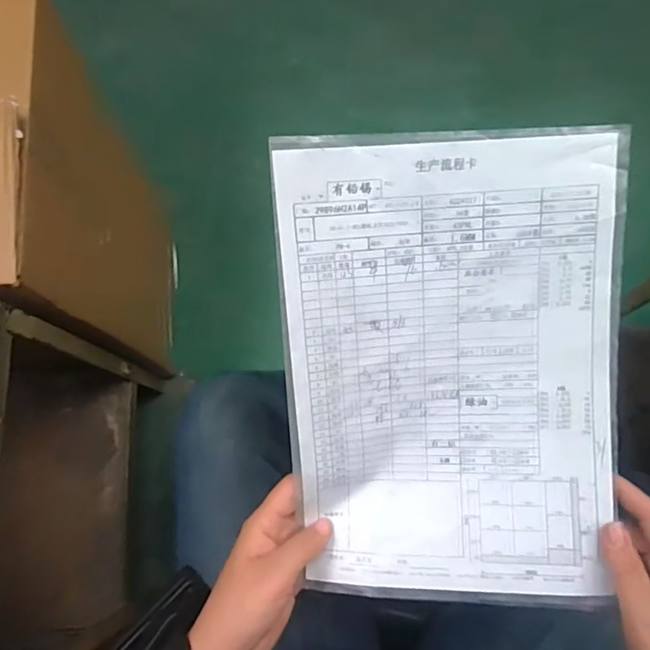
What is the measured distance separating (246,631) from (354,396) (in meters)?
0.163

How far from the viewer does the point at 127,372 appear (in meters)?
0.855

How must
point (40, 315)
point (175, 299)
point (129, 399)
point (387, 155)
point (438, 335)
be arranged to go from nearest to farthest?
point (387, 155), point (438, 335), point (40, 315), point (129, 399), point (175, 299)

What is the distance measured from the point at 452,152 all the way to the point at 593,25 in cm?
169.0

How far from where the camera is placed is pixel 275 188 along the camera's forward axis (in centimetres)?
30.9

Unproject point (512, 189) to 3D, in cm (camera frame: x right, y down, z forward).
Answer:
(11.7, -8.4, 32.1)

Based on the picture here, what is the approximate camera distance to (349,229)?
0.321 metres

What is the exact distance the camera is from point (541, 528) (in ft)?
1.101

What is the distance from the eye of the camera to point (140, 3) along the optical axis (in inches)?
57.44

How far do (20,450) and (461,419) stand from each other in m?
0.827

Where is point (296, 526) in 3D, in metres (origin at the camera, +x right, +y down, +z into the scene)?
(-0.020, 0.145, 0.365)

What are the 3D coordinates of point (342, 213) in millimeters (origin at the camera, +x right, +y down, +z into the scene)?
(11, -68, 319)

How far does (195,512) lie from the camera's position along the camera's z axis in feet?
1.688

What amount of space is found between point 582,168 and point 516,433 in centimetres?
17.6

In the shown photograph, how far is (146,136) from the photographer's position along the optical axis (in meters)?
1.090

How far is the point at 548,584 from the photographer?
1.081ft

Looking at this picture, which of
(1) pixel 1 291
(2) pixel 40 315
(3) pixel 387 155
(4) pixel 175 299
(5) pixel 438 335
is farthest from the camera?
(4) pixel 175 299

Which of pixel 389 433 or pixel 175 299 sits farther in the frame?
pixel 175 299

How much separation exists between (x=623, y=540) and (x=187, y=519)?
387 millimetres

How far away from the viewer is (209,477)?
527 millimetres

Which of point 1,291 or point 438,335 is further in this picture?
point 1,291

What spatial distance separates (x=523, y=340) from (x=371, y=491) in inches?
5.97

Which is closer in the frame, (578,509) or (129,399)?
(578,509)
